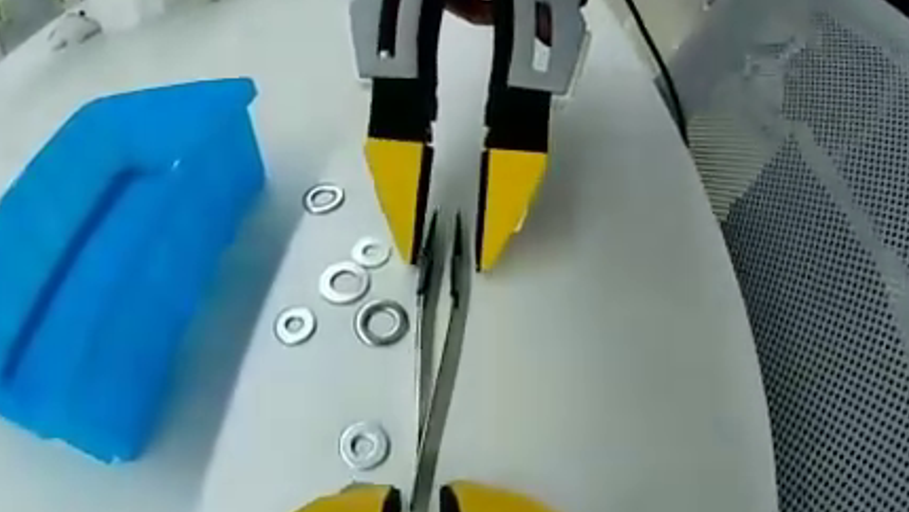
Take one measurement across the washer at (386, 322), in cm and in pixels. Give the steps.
Physical size ≈ 2.0 cm
Edges: (354, 322), (409, 322)
Apparent size = 409 - 354 = 55 px
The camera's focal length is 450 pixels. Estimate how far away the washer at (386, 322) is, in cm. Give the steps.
Distance = focal length · physical size / apparent size = 450 · 2.0 / 55 = 16.4 cm
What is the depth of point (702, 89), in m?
0.256
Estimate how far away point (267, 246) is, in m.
0.185
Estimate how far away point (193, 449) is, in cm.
13.1
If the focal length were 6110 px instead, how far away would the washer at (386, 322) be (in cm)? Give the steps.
Distance = focal length · physical size / apparent size = 6110 · 2.0 / 55 = 222.2 cm
